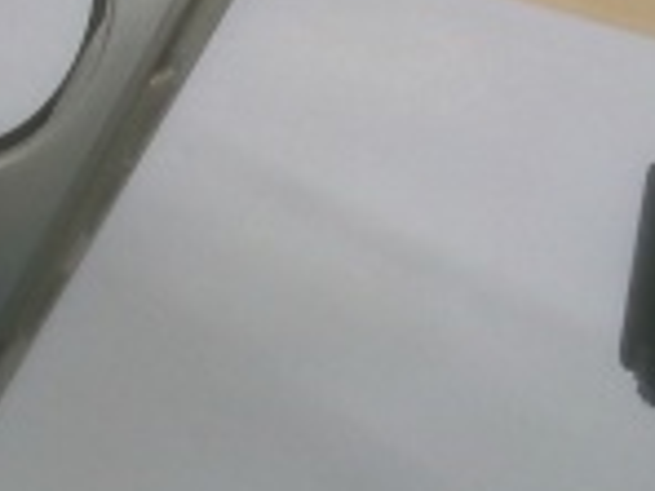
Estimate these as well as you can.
From where the picture was taken, the spot at pixel (x=612, y=387) is about 25.7 cm away.
The camera sees the spot at pixel (x=90, y=121) at a depth of 11.8 cm.
The spot at pixel (x=590, y=148) appears at a camera distance of 33.4 cm.
The spot at pixel (x=577, y=356) has a depth from the camera of 26.5 cm.
The spot at pixel (x=19, y=294) is at a depth of 12.6 cm.
From the viewpoint of this photo, the spot at pixel (x=555, y=2) is 45.1 cm away.
The distance from the camera to the spot at pixel (x=174, y=431) comes out to 24.9 cm.
As the crow flies, the spot at pixel (x=590, y=148) to the spot at pixel (x=174, y=431) is 17.3 cm.
